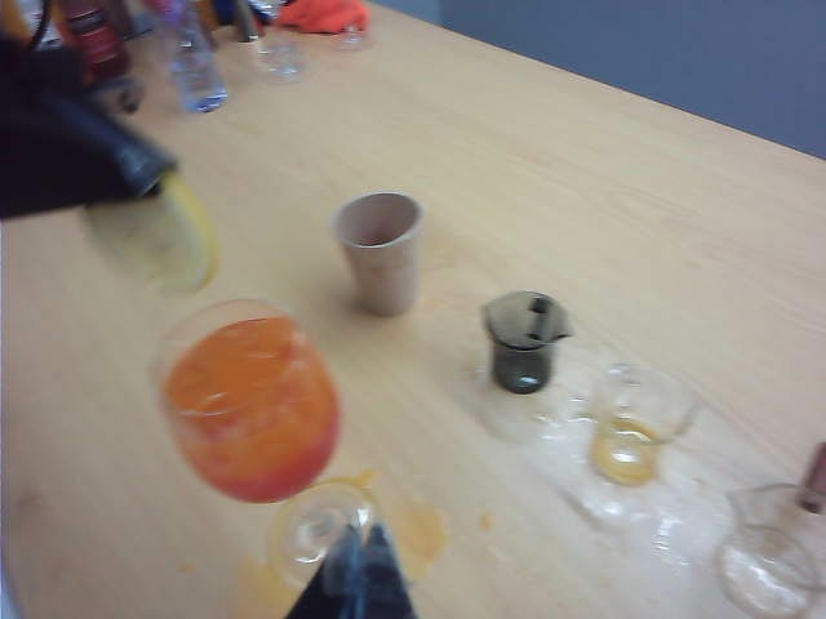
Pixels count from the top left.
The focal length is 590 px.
The estimate for the length of the paper cup is 0.107 m.
The paper cup is roughly 0.061 m across.
In the real scene, the slice at column 160, row 235 and the paper cup at column 378, row 253 are separated by 0.238 m, point to point.
